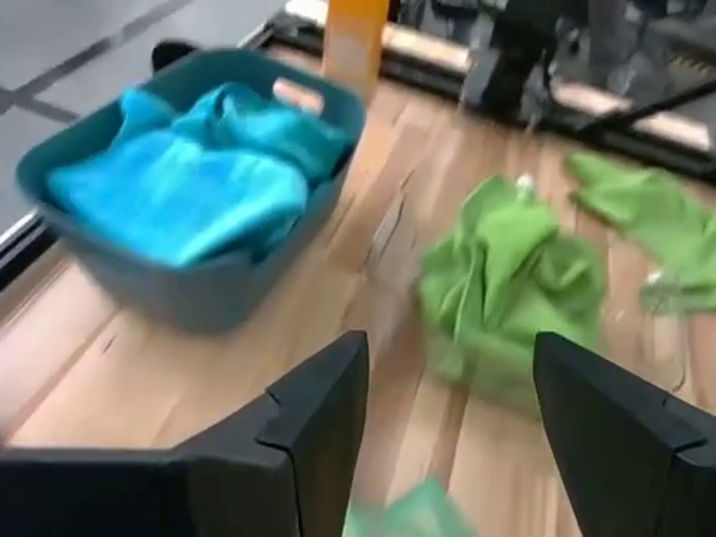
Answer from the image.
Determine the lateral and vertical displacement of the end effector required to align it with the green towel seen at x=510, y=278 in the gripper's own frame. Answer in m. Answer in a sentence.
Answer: It's 0.068m to the right and 0.083m down in the gripper's frame.
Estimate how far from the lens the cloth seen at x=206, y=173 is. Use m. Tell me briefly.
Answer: Around 0.397m.
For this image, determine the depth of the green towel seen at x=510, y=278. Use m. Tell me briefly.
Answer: Around 0.392m.
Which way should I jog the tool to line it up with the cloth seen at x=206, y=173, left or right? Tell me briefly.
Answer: Left, no doubt.
